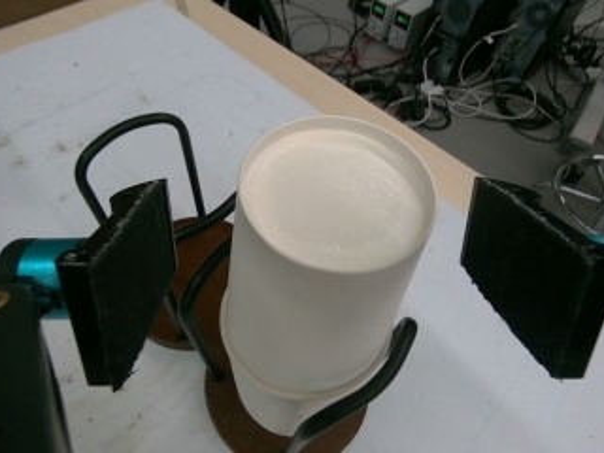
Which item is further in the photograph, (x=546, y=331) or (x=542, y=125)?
(x=542, y=125)

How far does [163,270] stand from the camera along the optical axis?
0.329 ft

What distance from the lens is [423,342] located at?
0.986 feet

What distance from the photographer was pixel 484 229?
104 mm

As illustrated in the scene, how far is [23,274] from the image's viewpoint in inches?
2.98

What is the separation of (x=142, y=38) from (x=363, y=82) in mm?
1164

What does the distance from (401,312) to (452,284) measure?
0.051 metres

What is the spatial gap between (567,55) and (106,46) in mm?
1802

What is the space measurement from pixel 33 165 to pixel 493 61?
64.05 inches

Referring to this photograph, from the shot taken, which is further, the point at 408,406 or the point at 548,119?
the point at 548,119

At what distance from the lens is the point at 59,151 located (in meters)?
0.378

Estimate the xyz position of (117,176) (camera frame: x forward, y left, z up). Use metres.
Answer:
(0.367, 0.168, 0.046)

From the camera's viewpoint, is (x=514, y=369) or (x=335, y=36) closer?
(x=514, y=369)

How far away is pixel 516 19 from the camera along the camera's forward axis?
56.36 inches

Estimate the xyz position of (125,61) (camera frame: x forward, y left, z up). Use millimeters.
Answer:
(464, 204, 191)

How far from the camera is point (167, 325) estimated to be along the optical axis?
281 millimetres

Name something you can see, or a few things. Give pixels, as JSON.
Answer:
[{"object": "top cup", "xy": [331, 234]}]

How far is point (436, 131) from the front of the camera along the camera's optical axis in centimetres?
142.3
